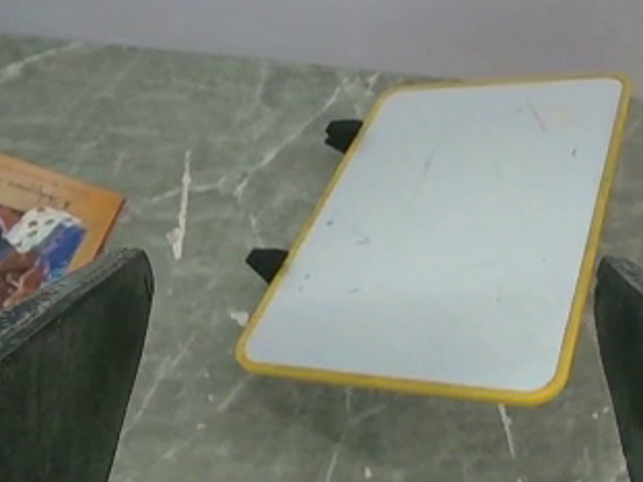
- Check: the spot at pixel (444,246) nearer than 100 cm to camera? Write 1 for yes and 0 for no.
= 1
